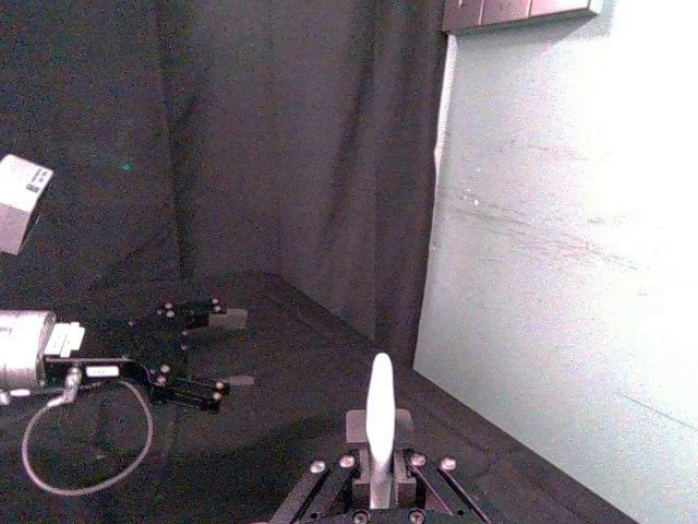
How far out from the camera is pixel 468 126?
2.630 ft

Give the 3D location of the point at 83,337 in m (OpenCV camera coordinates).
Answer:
(-0.208, 0.059, 0.334)

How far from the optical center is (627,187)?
60.4 centimetres

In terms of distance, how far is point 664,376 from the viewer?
1.958ft

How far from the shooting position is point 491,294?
80.8 cm

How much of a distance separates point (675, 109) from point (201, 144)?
2.293 feet

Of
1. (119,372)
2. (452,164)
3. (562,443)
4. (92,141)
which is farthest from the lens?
(452,164)

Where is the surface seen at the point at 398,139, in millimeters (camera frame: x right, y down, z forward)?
(97, -240, 832)

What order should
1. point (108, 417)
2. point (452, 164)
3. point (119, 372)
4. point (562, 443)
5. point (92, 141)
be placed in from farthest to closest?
point (452, 164) > point (562, 443) > point (92, 141) > point (108, 417) > point (119, 372)

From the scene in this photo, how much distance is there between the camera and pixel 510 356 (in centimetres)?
79.2

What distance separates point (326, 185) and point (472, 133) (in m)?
0.29

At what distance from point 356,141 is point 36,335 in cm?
64.1

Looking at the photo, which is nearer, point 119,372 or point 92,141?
point 119,372

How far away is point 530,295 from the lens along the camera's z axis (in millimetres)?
745

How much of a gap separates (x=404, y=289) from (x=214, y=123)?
19.30 inches

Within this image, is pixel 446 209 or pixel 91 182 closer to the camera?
pixel 91 182

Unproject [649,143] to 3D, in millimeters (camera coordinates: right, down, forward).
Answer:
(407, -161, 576)

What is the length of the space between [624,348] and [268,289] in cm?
58.5

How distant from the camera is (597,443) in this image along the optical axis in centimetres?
68.4

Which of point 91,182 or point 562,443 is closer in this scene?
point 91,182

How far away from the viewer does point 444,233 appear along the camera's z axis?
884mm

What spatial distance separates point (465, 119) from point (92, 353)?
2.362 feet

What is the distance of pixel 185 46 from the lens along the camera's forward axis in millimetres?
668
